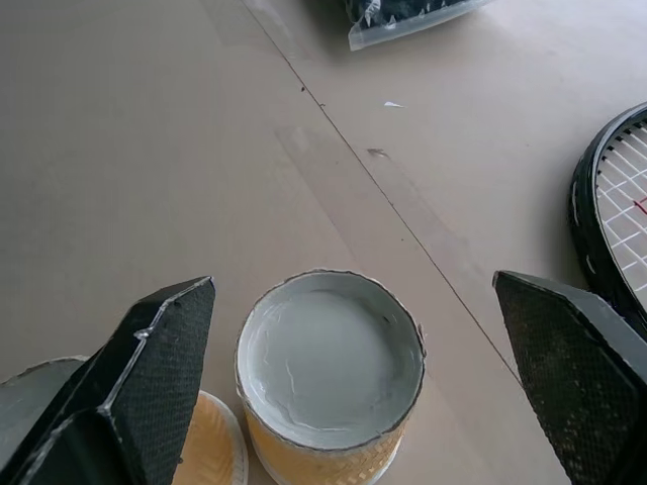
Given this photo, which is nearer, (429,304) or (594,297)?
(594,297)

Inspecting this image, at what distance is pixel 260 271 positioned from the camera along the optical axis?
0.214m

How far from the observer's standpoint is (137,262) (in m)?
0.218

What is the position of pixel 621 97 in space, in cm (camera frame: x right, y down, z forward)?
(20.9, -10.2, 27.2)

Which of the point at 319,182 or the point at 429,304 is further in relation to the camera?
the point at 319,182

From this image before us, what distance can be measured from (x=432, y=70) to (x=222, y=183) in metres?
0.177

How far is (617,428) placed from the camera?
0.198ft

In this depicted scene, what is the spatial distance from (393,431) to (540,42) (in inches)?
12.98

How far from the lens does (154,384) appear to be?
0.219 feet

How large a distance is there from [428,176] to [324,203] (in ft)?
0.218

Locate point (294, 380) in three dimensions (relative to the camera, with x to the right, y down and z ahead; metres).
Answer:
(-0.007, 0.038, 0.110)

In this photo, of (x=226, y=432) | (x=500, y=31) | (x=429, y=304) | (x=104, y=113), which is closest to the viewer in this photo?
(x=226, y=432)

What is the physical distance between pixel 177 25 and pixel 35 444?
1.177 feet

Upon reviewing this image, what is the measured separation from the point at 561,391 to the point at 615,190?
22.3cm

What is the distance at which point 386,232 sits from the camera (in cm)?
22.3

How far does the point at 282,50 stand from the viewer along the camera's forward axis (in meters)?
0.311

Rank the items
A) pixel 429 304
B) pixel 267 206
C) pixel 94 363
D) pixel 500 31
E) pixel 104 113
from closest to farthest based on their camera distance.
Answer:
pixel 94 363 → pixel 429 304 → pixel 267 206 → pixel 104 113 → pixel 500 31

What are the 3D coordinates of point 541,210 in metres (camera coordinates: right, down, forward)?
(0.127, -0.019, 0.227)

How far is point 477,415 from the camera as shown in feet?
0.570

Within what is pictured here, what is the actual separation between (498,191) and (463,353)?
0.336ft

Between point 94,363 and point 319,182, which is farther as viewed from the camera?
point 319,182

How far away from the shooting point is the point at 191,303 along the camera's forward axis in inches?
3.42

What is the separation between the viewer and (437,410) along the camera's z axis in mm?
176
